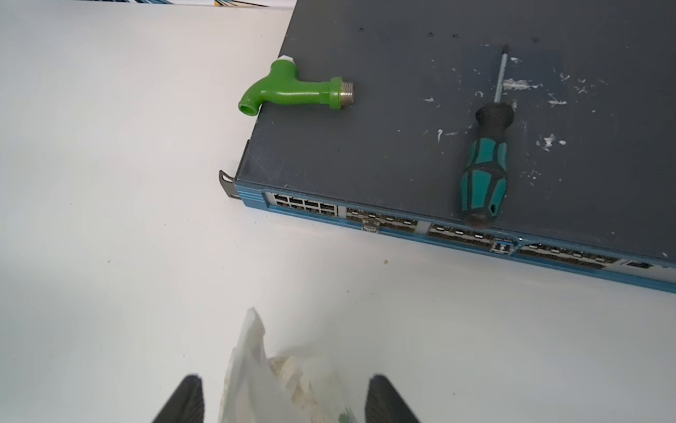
So how far away from us is point [368, 157] in this picture? -> Around 307 mm.
How big is the depth gap between point [324, 7] and the green-handled screwdriver located at [486, 157]? -> By about 108 mm.
At what distance from the camera does point [533, 319] appear? -> Point [533, 319] sits about 300 mm away.
Quick one: depth of point [329, 293]? -> Close to 307 mm.
I'm wondering how far point [533, 319] is from the green-handled screwdriver located at [486, 157]. -> Straight line: 123 mm.
How far off is point [368, 157] from point [495, 317]? -> My estimate is 153 mm.
Work out how far point [495, 317] is from the camera's viewpoint. -> The camera is 301 mm from point [495, 317].
For this image, determine the depth of point [5, 402]. -> It's about 270 mm away.
